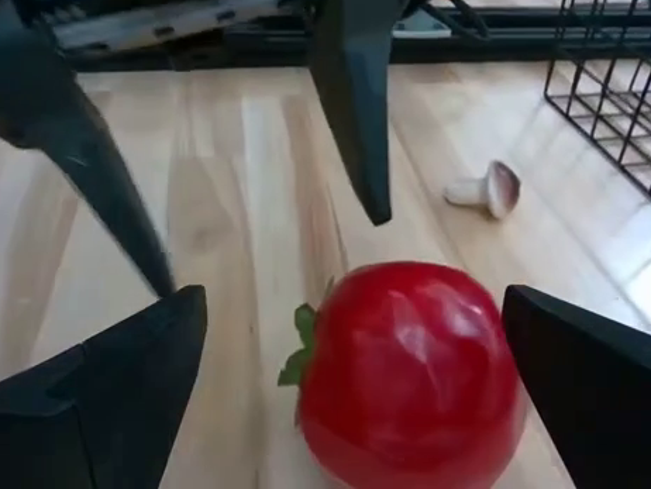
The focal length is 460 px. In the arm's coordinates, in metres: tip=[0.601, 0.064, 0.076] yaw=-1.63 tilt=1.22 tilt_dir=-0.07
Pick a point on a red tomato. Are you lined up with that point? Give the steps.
Red tomato: pixel (412, 405)
Where the gripper would land, going straight down: (365, 331)
Gap right in the picture ≈ 0.011 m
Gap up in the picture ≈ -0.015 m
Picture right, in the arm's axes = (cos(yaw), sin(yaw)) = (cos(-1.63), sin(-1.63)) = (-0.059, -0.998)
Picture up, in the arm's axes = (-sin(yaw), cos(yaw)) = (0.998, -0.059)
Move = gap right · picture right + gap up · picture up = 0.011 · (-0.059, -0.998) + (-0.015) · (0.998, -0.059) = (-0.016, -0.010) m
Goal = tip + move = (0.601, 0.064) + (-0.016, -0.010) = (0.585, 0.054) m
Distance to move = √((-0.016)² + (-0.010)²) = 0.019 m
Lined up (within 0.02 m)? 0.019 < 0.02, so yes
